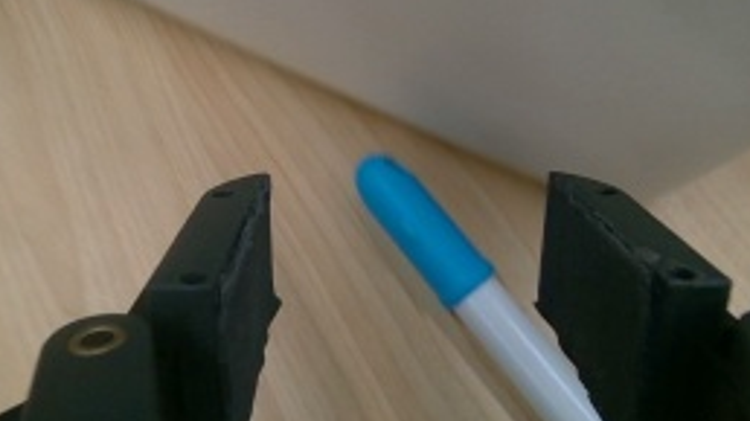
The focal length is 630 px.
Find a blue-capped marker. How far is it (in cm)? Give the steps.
Position in the image: (457, 271)
Edges: (502, 365), (540, 334)
Apparent span = √((540 − 502)² + (365 − 334)²) = 49 px
True span ≈ 1.3 cm
Distance = focal length × true span / apparent span = 630 × 1.3 / 49 = 16.7 cm
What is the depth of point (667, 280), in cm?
7.1
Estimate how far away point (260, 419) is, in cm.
16.8
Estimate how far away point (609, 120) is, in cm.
13.7
